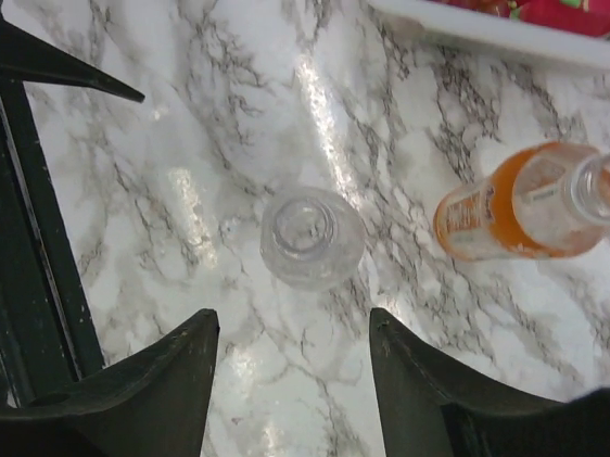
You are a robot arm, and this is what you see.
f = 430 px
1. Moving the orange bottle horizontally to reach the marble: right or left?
left
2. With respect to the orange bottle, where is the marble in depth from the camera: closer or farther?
farther
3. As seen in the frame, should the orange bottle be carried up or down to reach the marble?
up
